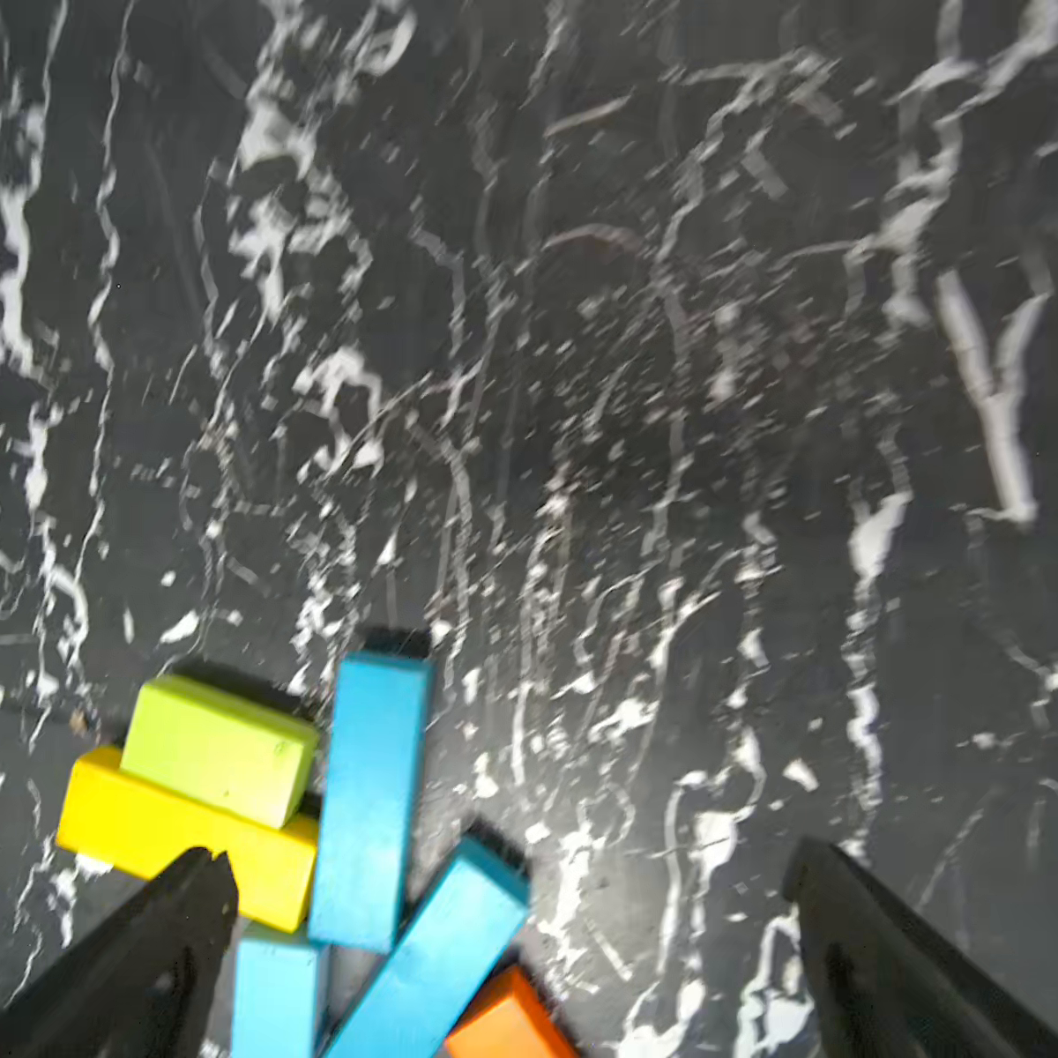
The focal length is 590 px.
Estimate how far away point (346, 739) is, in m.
0.20
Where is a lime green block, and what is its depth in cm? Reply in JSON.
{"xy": [218, 747], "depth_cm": 20.0}
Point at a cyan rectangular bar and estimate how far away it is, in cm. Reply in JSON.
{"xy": [376, 733], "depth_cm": 19.8}
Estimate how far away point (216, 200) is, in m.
0.21
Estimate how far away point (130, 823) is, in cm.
20.0
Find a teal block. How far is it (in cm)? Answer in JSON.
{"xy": [283, 964], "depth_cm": 20.1}
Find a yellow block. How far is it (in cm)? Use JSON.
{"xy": [130, 821], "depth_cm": 20.0}
